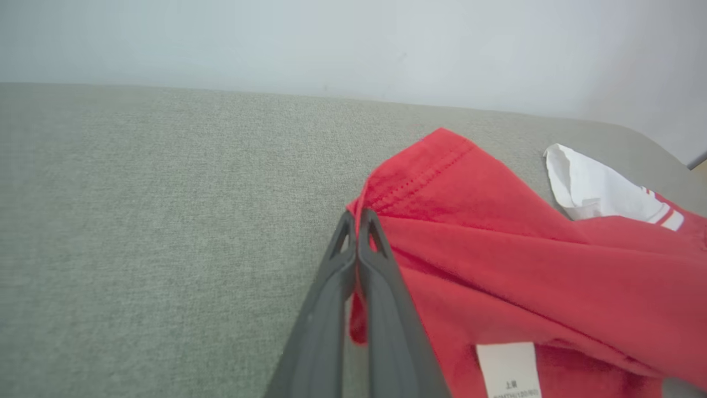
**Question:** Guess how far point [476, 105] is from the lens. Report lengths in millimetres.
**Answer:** The camera is 512 mm from point [476, 105].

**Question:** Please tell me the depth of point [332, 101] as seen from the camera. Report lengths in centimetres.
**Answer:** Around 27.3 cm.

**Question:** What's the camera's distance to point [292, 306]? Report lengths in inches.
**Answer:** 5.3 in, roughly.

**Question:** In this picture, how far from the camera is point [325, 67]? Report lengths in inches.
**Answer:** Around 15.9 in.

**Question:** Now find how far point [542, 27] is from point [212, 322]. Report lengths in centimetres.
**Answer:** The distance is about 58.9 cm.

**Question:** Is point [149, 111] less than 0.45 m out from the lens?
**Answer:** yes

